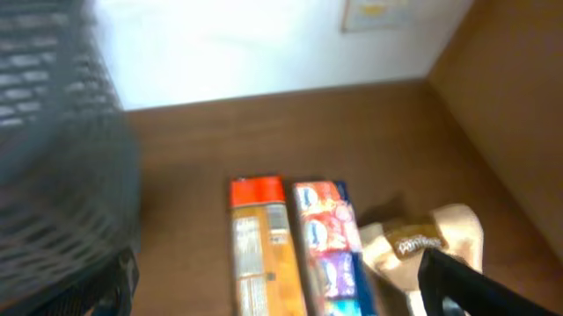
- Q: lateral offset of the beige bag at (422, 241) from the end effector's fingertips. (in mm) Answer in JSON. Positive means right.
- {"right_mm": 189}
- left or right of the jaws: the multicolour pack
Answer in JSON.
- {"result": "right"}
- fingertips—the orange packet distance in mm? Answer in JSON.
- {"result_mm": 307}
